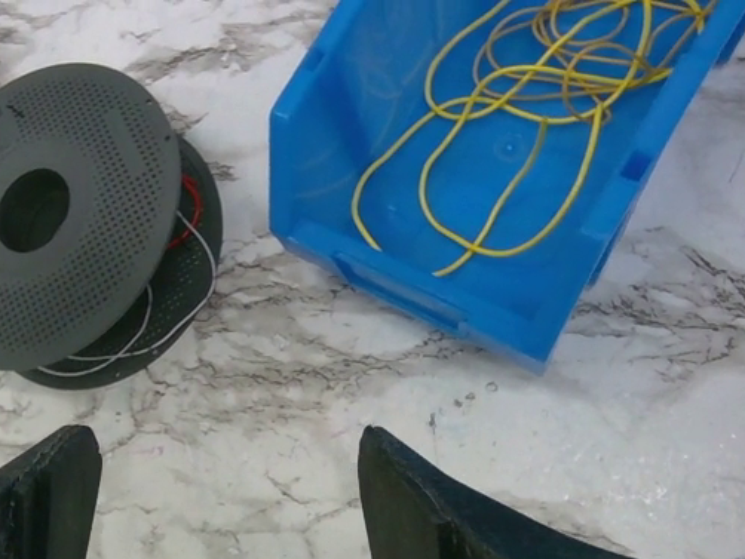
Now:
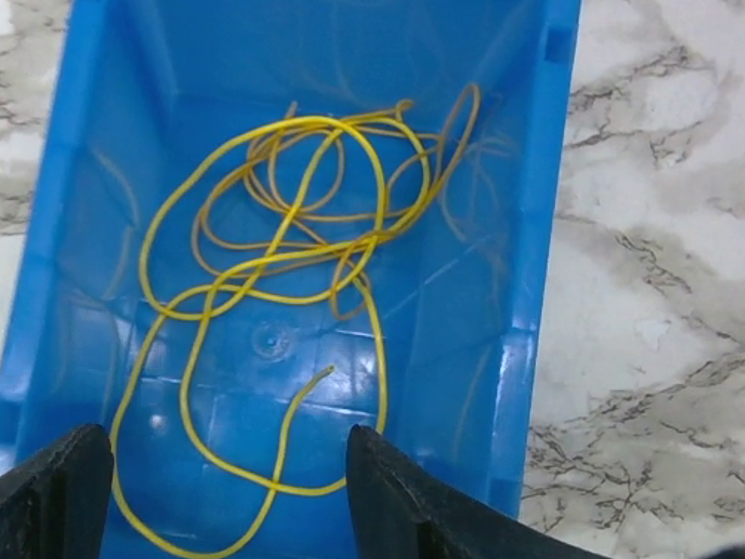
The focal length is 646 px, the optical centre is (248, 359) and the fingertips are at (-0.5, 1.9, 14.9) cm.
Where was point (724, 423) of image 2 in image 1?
out of view
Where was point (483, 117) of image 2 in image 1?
out of view
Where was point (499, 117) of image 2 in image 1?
out of view
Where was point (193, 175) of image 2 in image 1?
[490, 12]
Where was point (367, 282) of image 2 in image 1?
[607, 118]
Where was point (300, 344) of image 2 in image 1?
[534, 155]
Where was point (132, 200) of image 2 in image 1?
[441, 24]
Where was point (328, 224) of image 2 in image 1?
[589, 66]
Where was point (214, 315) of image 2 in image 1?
[469, 118]
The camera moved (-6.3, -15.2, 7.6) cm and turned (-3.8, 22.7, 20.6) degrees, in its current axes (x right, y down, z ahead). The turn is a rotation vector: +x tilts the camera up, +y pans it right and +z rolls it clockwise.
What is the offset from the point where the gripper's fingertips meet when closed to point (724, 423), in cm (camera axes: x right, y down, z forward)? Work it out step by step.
In image 1: out of view, so can't triangulate
Estimated depth ~ 28.8 cm
Right of the camera ~ 21.6 cm
Down from the camera ~ 2.9 cm
From the fingertips = (right, down, depth) - fingertips = (21.6, 2.9, 28.8) - (-0.5, 1.9, 14.9) = (22.1, 1.0, 13.9) cm
Between the fingers? no
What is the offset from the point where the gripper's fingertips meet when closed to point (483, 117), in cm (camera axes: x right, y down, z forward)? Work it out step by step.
In image 1: out of view, so can't triangulate
Estimated depth ~ 23.5 cm
Right of the camera = (x - centre x) * depth / focal length = (483 - 248) * 23.5 / 646 = 8.5 cm
Down from the camera = (y - centre y) * depth / focal length = (117 - 359) * 23.5 / 646 = -8.8 cm
From the fingertips = (right, down, depth) - fingertips = (8.5, -8.8, 23.5) - (-0.5, 1.9, 14.9) = (9.0, -10.7, 8.6) cm
Between the fingers? no
